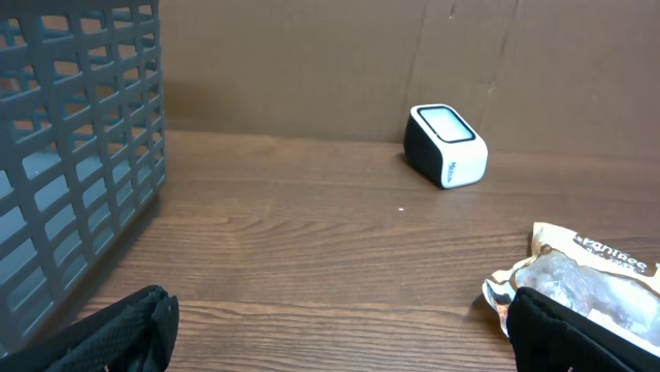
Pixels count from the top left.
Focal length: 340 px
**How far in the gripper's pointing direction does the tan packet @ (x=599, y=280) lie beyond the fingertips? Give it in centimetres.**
17.1

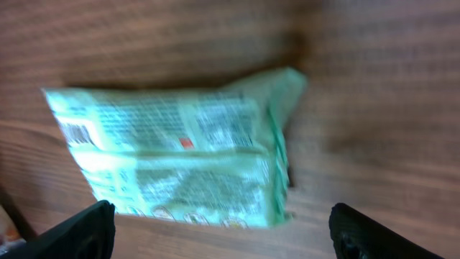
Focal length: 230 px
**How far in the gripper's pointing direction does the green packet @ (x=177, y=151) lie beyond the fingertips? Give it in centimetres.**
1.8

